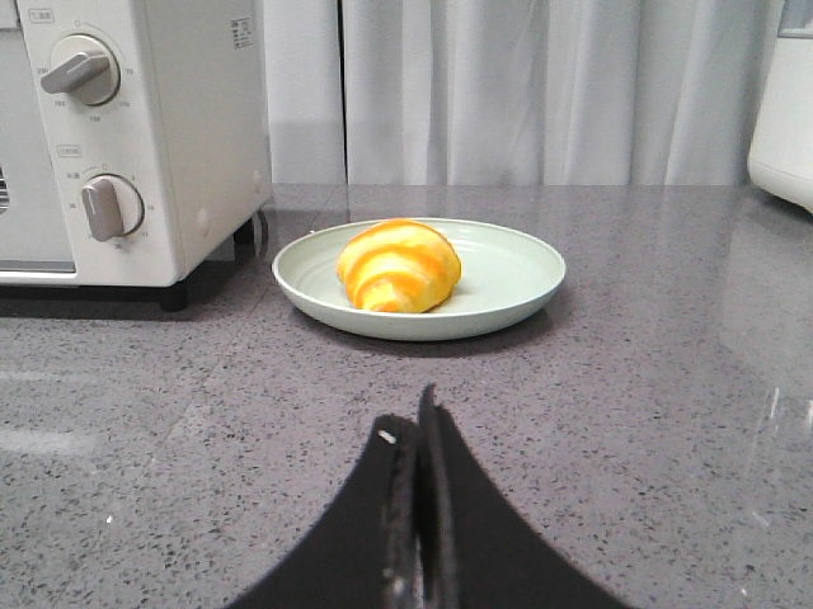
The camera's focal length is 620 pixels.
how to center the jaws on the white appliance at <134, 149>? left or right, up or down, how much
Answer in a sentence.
The sideways and vertical offset from the gripper's axis to the white appliance at <134, 149> is 154 millimeters to the left and 21 millimeters up.
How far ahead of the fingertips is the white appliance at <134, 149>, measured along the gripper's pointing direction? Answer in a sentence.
Along the gripper's pointing direction, the white appliance at <134, 149> lies ahead of the fingertips by 256 millimeters.
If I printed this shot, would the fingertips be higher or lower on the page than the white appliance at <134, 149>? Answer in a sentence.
The fingertips are lower in the shot.
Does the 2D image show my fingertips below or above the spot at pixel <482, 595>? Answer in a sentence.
In the 2D image, the fingertips are above the spot at pixel <482, 595>.
